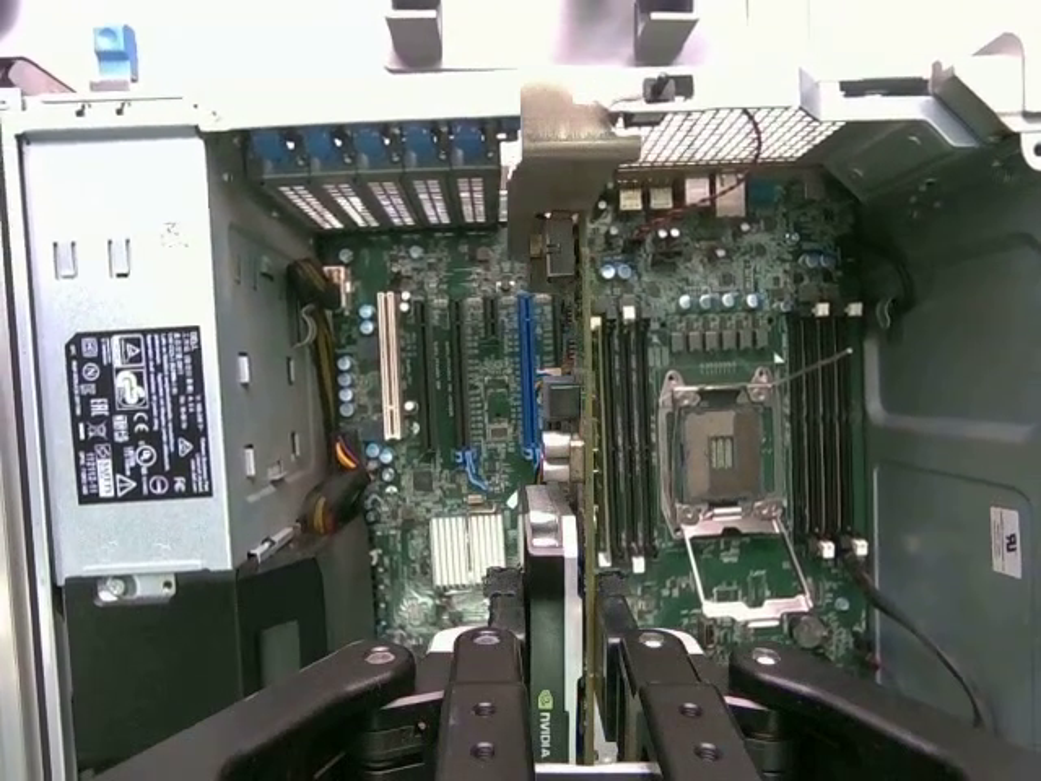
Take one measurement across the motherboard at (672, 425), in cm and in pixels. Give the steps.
Real size ≈ 30.9 cm
Edges: (351, 436), (859, 419)
Size in pixels = √((859 - 351)² + (436 - 419)²) = 508 px
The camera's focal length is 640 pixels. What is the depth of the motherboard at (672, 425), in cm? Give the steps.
Distance = focal length · real size / size in pixels = 640 · 30.9 / 508 = 38.9 cm
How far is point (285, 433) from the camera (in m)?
0.31
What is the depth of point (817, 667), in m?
0.10
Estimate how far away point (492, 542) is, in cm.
38.3
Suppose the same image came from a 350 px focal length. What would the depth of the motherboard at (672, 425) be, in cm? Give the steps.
Distance = focal length · real size / size in pixels = 350 · 30.9 / 508 = 21.3 cm
